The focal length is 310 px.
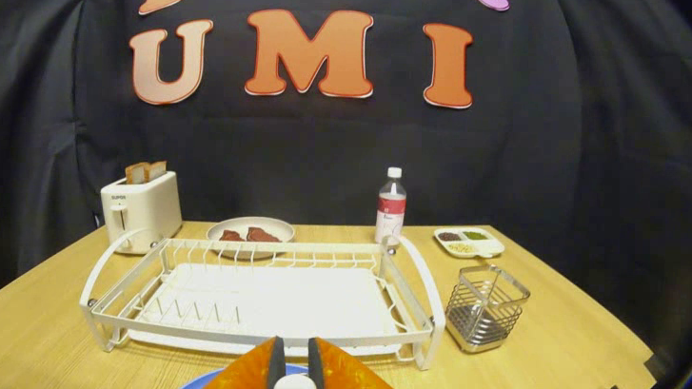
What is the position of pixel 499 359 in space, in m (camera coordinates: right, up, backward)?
(0.200, -0.223, -0.297)

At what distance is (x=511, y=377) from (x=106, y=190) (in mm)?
735

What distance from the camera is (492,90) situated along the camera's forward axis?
0.825 m

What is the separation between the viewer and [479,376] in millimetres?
271

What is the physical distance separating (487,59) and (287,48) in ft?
1.939

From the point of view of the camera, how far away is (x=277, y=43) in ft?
2.451

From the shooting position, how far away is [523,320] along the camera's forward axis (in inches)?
15.12

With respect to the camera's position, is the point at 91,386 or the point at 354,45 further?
the point at 354,45

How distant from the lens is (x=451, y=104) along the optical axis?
2.724ft

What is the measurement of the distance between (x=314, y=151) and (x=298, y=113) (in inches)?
5.01

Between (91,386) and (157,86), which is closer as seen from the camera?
(91,386)

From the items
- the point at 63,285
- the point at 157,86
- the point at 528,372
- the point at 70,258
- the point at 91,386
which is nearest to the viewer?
the point at 91,386

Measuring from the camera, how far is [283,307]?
0.418m

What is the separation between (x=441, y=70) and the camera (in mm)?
802

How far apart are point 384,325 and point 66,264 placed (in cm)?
65.0

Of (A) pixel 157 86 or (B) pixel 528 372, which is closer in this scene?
(B) pixel 528 372

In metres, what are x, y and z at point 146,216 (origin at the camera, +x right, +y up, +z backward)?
(-0.381, -0.044, -0.509)

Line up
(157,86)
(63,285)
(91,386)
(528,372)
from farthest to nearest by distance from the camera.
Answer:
(157,86), (63,285), (528,372), (91,386)

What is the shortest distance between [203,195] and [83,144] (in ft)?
1.547

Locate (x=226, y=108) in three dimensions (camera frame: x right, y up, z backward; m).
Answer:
(-0.321, 0.278, -0.787)

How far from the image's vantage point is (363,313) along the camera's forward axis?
41.3 cm

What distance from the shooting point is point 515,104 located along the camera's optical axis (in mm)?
834

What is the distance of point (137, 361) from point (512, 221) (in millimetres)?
1034
